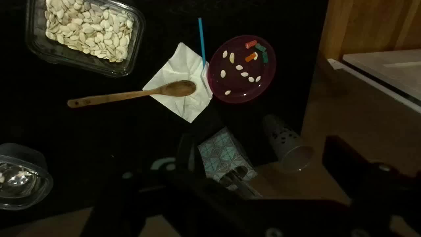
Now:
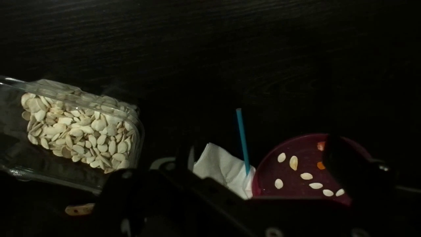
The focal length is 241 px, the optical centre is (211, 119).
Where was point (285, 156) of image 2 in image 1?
[227, 53]
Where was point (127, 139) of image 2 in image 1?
[127, 36]
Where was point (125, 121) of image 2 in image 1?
[127, 21]
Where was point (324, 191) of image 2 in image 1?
[249, 78]
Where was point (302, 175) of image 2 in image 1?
[236, 66]
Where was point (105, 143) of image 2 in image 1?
[110, 38]
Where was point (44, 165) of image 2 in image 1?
[65, 54]
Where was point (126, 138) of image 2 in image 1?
[126, 35]
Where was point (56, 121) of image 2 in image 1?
[69, 22]
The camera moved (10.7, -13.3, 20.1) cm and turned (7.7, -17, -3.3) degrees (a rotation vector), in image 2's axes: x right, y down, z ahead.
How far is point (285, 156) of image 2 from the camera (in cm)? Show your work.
Match in image 1: (227, 53)
Lens distortion: small
With the camera's turn undone = (227, 53) rotated by (-7.7, 17, 3.3) degrees = (304, 87)
Shift in y = 87 - 156 = -69 px
Pixels from centre = 87 - 119 = -32 px
Depth = (focal length · move down - pixels from centre · move ahead) / shift = (241 · (-13.3) - (-32) · 20.1) / (-69) = (-3205.3 - (-643.2)) / (-69) = -2562.1 / (-69) = 37.1 cm
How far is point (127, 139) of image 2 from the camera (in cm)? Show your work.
Match in image 1: (127, 36)
Lens distortion: small
With the camera's turn undone = (127, 36) rotated by (-7.7, 17, 3.3) degrees = (207, 72)
Shift in x = 207 - 127 = 80 px
Pixels from centre = 207 - 211 = -4 px
Depth = (focal length · move right - pixels from centre · move ahead) / shift = (241 · 10.7 - (-4) · 20.1) / 80 = (2578.7 - (-80.4)) / 80 = 2659.1 / 80 = 33.2 cm
